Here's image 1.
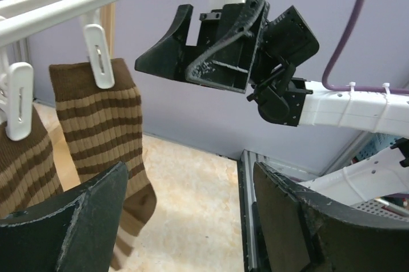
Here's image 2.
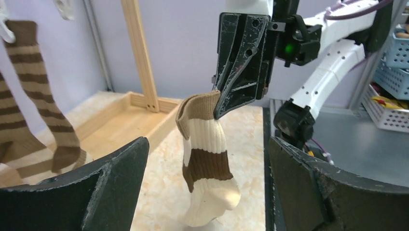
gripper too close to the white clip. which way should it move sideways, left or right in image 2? right
